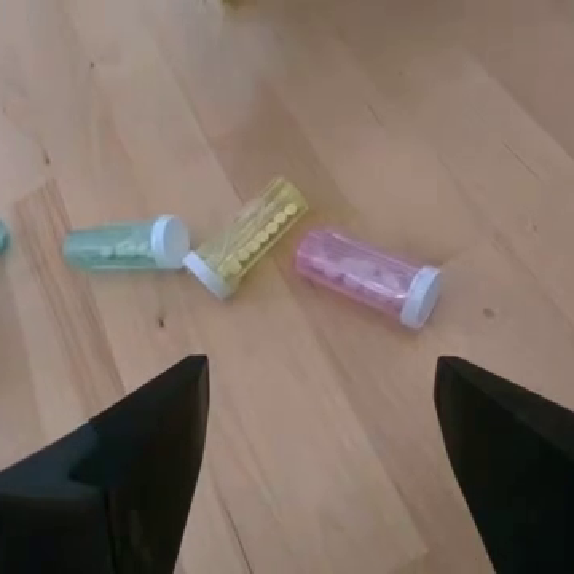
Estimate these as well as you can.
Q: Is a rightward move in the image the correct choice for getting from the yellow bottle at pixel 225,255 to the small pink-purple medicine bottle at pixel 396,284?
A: Yes.
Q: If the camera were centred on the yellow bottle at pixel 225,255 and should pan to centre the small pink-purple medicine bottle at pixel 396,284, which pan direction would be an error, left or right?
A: Left.
